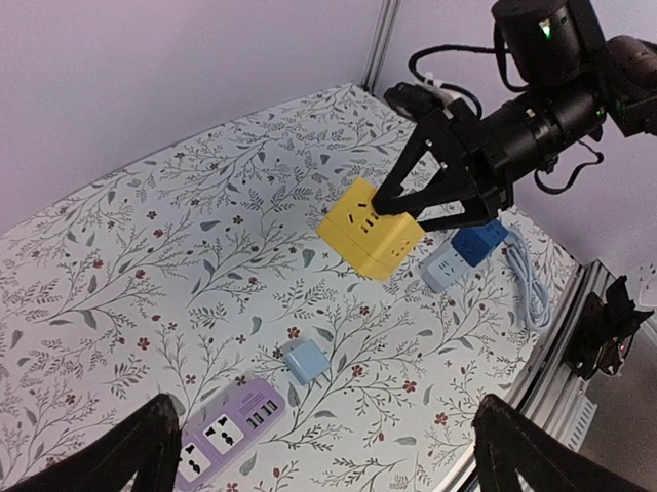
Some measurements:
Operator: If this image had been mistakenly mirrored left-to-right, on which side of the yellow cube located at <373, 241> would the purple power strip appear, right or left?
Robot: Right
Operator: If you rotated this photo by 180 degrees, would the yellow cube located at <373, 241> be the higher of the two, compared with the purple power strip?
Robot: No
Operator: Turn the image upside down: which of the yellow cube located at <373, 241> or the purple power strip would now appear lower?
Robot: The yellow cube
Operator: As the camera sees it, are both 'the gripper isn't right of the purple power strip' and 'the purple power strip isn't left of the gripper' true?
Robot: No
